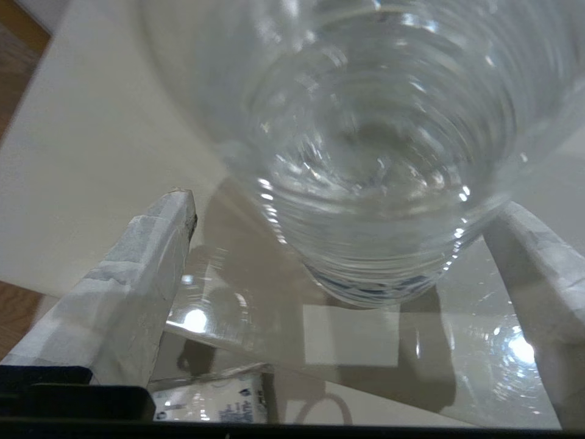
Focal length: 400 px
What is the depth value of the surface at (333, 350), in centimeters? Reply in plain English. The camera's distance to the surface at (333, 350) comes out to 17.4 centimeters.
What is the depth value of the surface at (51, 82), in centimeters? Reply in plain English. The camera's distance to the surface at (51, 82) comes out to 25.5 centimeters.
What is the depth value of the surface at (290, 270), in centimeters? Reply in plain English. The camera's distance to the surface at (290, 270) comes out to 18.9 centimeters.
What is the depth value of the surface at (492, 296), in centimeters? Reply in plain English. The camera's distance to the surface at (492, 296) comes out to 16.6 centimeters.
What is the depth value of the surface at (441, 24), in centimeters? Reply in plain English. The camera's distance to the surface at (441, 24) comes out to 21.2 centimeters.
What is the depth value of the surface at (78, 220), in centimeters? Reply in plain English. The camera's distance to the surface at (78, 220) comes out to 22.1 centimeters.
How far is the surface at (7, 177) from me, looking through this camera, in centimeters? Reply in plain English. The surface at (7, 177) lies at roughly 24.0 centimeters from the camera.
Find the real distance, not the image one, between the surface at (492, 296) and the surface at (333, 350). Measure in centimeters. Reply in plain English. The actual distance between the surface at (492, 296) and the surface at (333, 350) is close to 7.2 centimeters.
